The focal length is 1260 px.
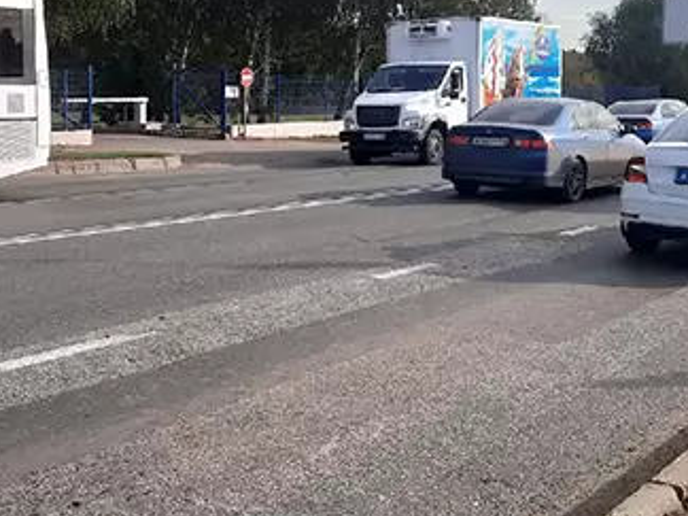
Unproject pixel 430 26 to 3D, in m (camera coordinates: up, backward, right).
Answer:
(5.47, -30.03, 2.01)

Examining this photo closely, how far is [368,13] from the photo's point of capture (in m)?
48.5

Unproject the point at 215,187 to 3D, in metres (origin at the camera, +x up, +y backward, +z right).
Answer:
(1.12, -20.17, -2.06)

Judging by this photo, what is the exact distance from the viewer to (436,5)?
49477mm

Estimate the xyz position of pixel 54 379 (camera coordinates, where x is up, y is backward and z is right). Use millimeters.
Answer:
(-682, -7038, -1633)

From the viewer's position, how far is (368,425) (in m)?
6.36

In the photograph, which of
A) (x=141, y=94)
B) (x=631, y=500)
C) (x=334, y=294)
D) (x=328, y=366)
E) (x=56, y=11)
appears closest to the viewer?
(x=631, y=500)

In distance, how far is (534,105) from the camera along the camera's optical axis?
60.8 ft

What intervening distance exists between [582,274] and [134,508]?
7221 mm

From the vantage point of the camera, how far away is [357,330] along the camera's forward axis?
8.74 m

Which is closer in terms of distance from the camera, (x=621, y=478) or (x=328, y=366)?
(x=621, y=478)

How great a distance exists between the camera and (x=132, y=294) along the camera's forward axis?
977 cm

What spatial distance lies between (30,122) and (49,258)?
6721mm

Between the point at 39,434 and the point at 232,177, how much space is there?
17163 millimetres

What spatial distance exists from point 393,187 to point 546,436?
46.7 ft

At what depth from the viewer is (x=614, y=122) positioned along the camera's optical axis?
19.7 metres

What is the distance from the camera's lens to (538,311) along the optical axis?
31.9 feet

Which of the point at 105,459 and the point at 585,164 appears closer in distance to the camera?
the point at 105,459

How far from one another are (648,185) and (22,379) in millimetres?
6988

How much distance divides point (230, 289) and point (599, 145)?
32.6 feet

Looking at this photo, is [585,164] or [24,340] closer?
[24,340]

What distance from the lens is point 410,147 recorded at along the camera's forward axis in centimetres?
2659

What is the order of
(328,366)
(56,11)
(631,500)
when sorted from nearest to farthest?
(631,500) < (328,366) < (56,11)
